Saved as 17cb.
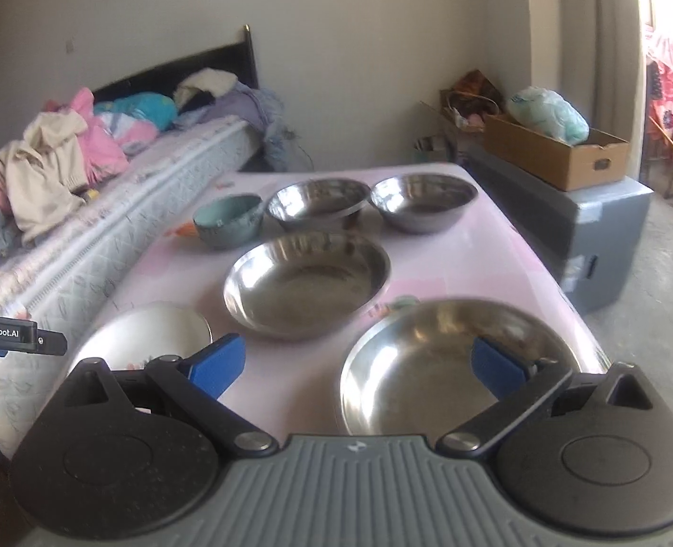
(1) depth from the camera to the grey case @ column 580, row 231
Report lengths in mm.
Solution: 745 millimetres
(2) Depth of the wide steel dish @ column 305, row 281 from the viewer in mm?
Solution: 410 millimetres
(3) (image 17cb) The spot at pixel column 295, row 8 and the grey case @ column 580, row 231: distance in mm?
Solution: 1794 millimetres
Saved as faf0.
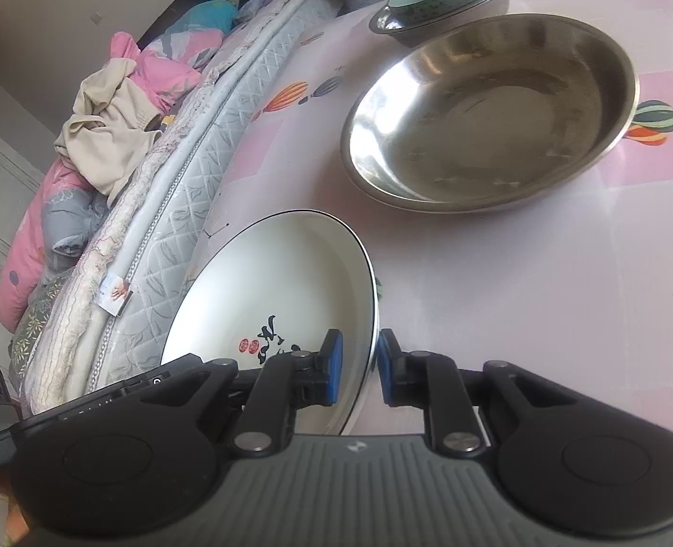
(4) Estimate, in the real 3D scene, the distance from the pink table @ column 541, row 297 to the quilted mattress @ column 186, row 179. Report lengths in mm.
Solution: 690 millimetres
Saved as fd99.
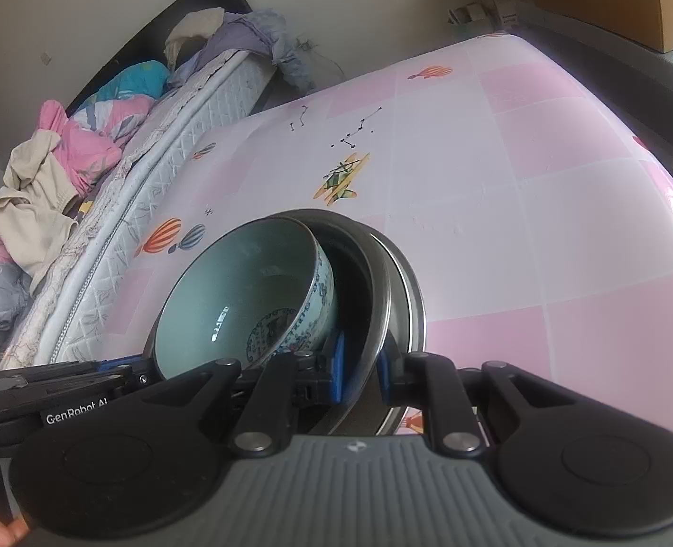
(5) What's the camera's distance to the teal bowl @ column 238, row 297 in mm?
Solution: 211 millimetres
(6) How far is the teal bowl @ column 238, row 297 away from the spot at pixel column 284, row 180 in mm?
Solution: 209 millimetres
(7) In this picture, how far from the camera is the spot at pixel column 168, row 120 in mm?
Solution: 884 millimetres
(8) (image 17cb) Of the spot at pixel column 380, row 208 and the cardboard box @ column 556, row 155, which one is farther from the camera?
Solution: The cardboard box @ column 556, row 155
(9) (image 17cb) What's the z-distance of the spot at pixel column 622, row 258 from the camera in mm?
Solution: 856 millimetres
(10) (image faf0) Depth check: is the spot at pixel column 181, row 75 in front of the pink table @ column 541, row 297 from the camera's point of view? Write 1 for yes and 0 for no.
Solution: 0
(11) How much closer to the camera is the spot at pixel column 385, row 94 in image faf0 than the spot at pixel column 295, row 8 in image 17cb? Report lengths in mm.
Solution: 1311 millimetres
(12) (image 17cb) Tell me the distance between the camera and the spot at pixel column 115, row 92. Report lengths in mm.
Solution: 1599 millimetres
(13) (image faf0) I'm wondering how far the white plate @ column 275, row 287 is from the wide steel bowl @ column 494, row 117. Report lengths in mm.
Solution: 178 millimetres
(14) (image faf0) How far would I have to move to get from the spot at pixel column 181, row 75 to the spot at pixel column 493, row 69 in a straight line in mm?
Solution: 1023 millimetres
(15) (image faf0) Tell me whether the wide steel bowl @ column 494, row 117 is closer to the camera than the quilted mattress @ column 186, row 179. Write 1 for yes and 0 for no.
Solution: 1
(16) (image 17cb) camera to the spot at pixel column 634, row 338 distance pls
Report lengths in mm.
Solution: 854 millimetres
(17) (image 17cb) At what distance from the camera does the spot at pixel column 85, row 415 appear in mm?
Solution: 56 millimetres
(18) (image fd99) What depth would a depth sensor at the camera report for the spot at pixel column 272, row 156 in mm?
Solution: 437 millimetres
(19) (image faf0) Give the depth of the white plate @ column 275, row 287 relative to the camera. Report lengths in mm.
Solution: 203 millimetres
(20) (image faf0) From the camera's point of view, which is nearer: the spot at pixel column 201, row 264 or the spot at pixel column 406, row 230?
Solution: The spot at pixel column 406, row 230
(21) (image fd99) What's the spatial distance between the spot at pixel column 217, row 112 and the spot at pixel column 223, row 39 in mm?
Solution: 472 millimetres
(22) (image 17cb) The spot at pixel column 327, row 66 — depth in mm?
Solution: 1752 millimetres
